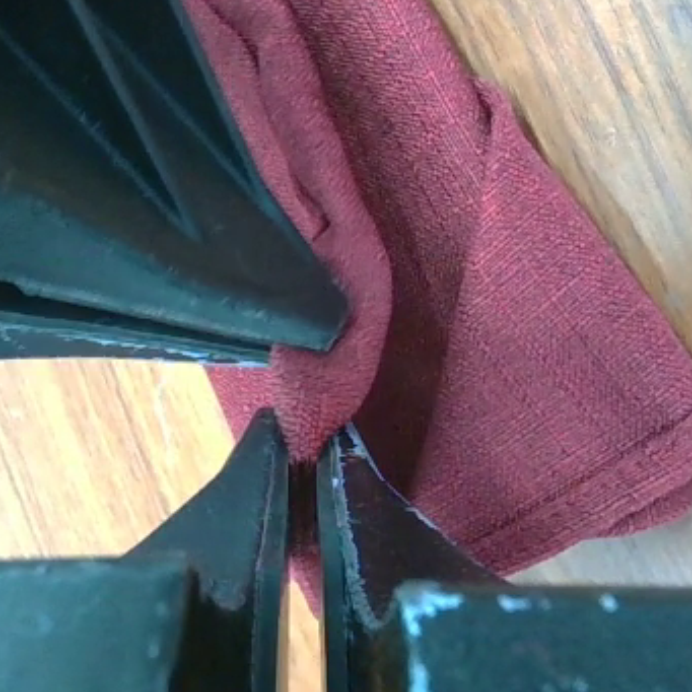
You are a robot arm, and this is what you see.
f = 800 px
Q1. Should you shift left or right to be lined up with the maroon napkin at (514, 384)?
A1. Confirmed: right.

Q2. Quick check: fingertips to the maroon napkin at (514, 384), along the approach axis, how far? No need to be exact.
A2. It's 0.01 m.

